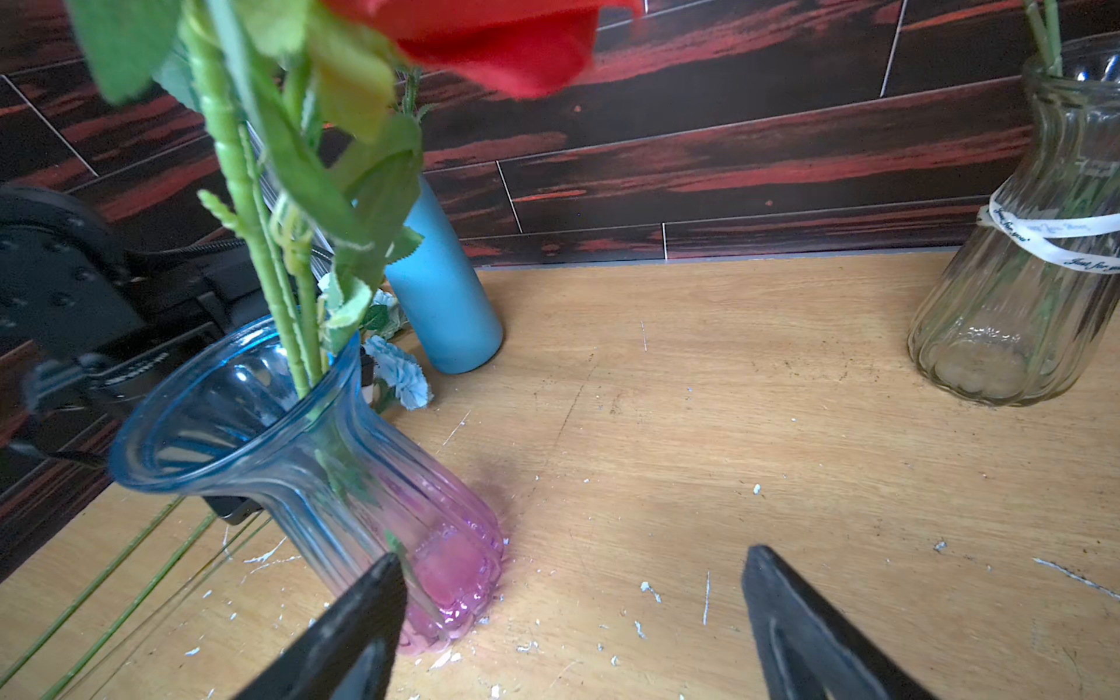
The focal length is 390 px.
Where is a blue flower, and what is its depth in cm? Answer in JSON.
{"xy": [394, 366], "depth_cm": 38.4}
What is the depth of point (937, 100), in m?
0.378
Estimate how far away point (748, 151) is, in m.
0.457
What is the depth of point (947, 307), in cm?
30.7
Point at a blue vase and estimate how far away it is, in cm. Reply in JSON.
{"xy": [437, 287], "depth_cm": 42.8}
